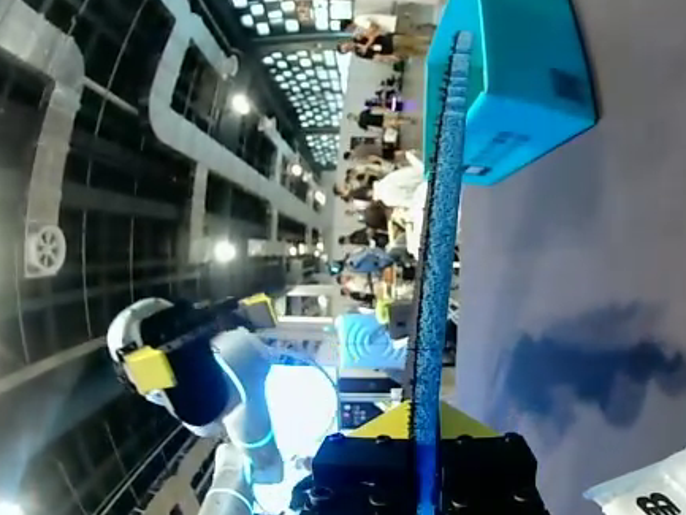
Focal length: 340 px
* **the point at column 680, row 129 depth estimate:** 0.152 metres
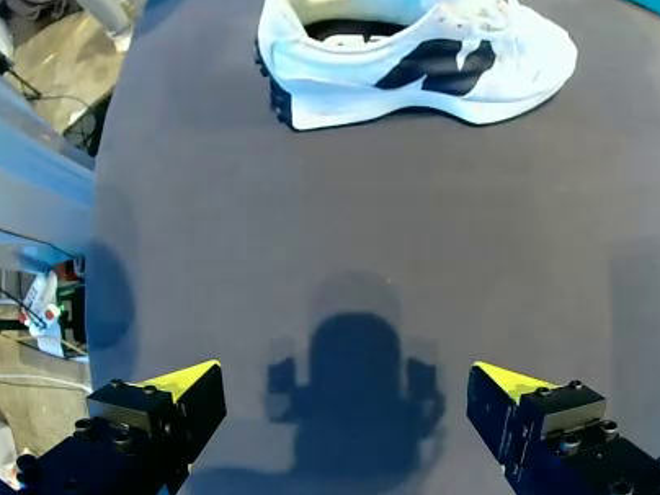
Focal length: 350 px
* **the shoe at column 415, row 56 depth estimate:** 0.205 metres
